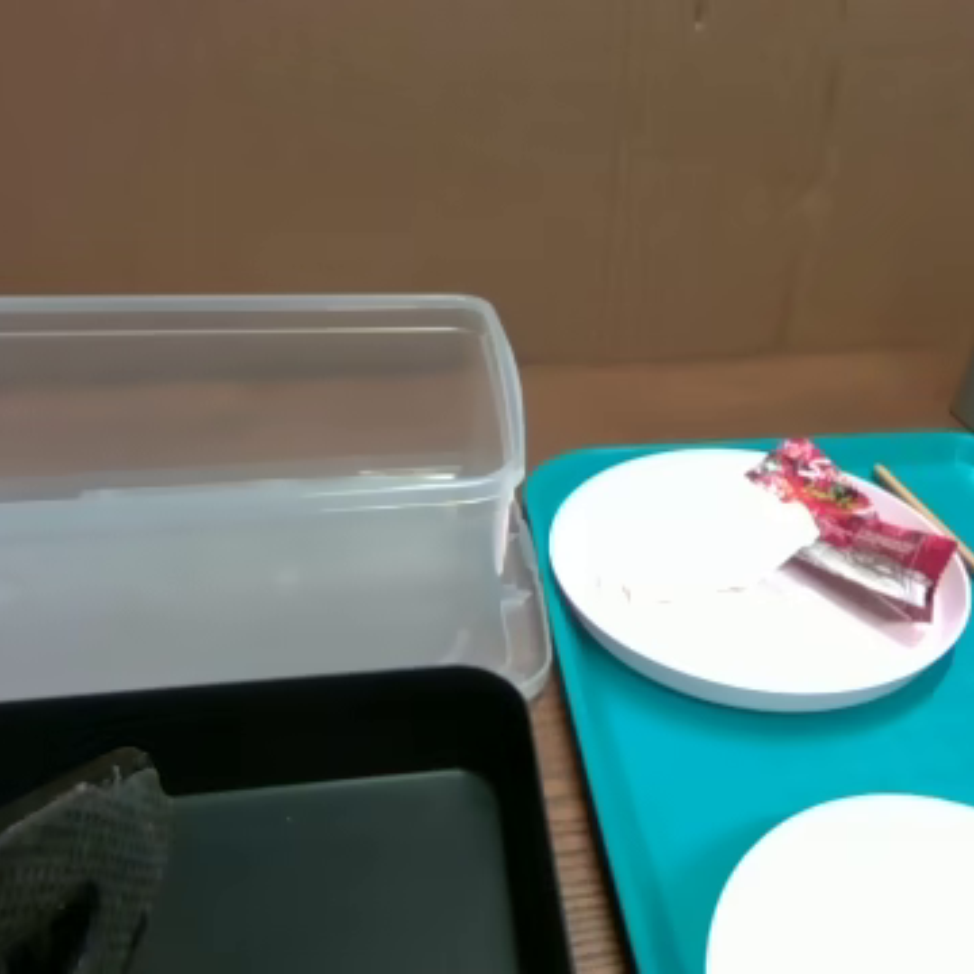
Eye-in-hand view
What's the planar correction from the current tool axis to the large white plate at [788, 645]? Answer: right 8.4 cm, down 14.9 cm
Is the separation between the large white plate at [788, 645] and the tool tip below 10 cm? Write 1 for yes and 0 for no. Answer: 0
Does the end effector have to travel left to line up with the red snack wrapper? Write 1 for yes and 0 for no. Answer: 0
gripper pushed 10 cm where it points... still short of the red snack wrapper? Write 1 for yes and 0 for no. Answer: 1
